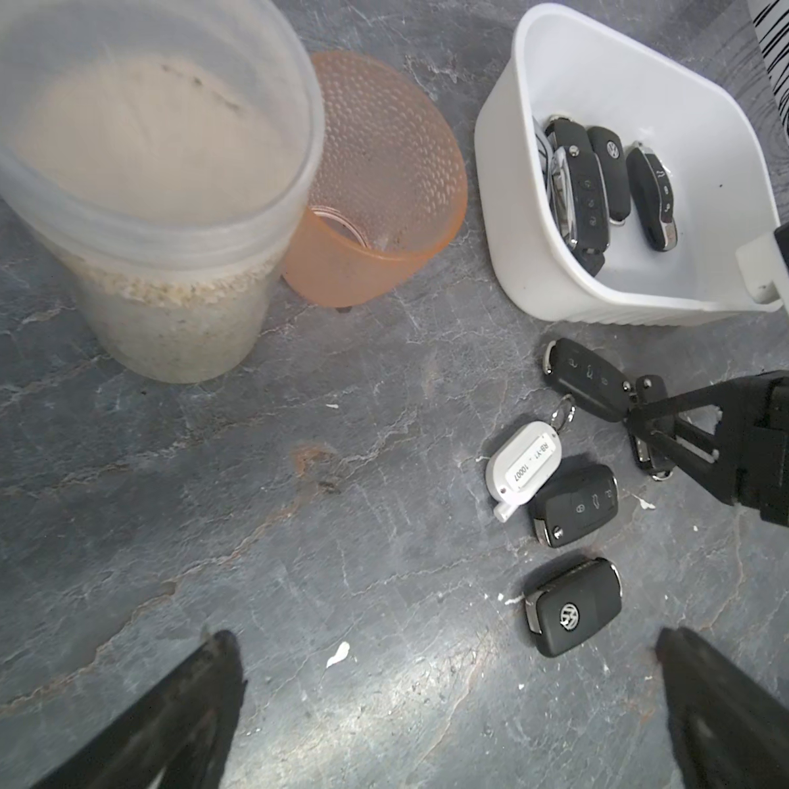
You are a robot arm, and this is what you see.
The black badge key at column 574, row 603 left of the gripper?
no
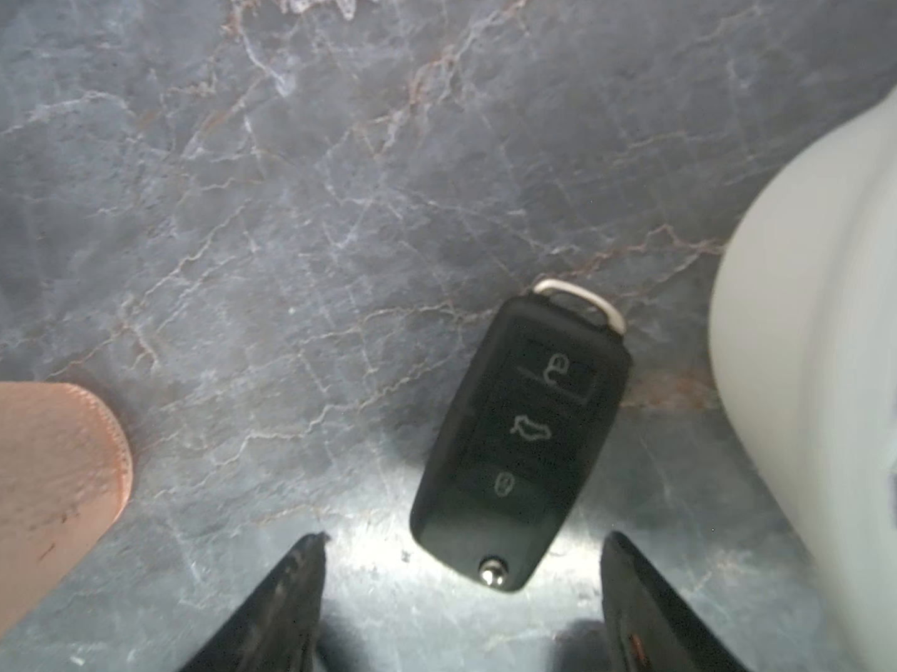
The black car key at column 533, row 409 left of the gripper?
no
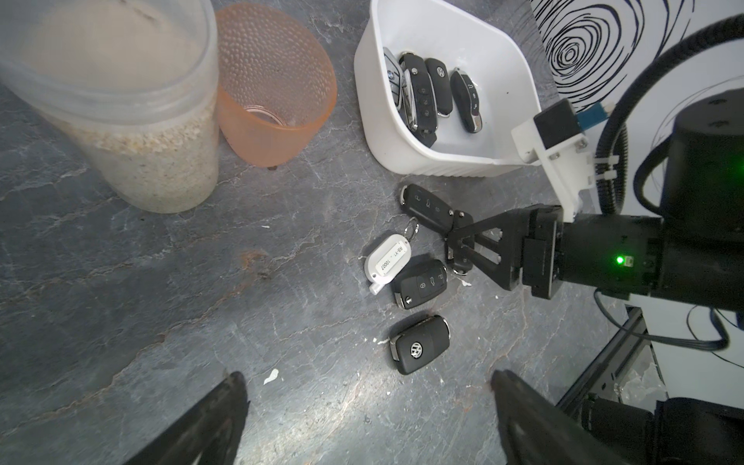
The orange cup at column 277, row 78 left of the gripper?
yes
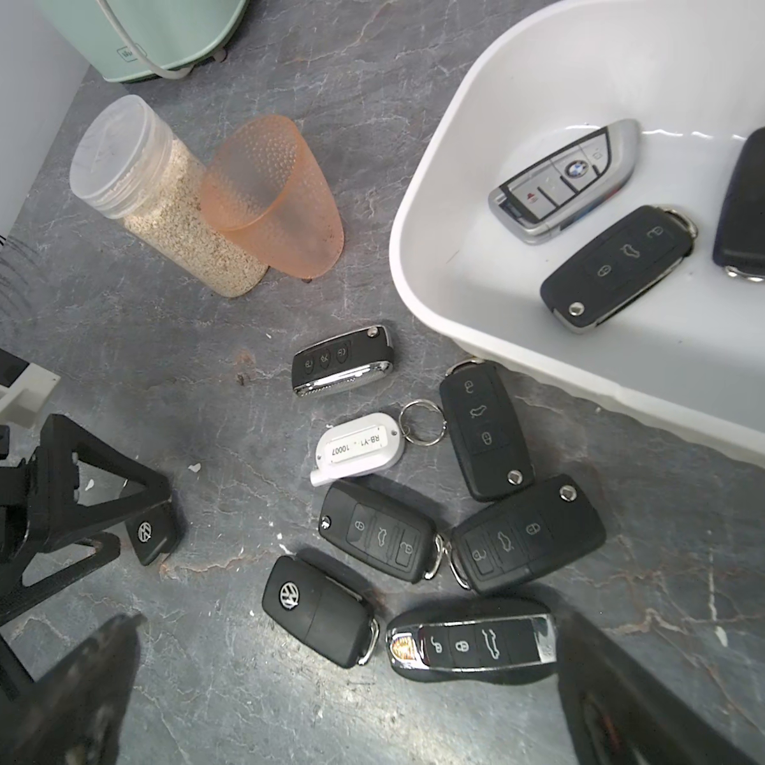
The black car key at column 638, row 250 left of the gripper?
no
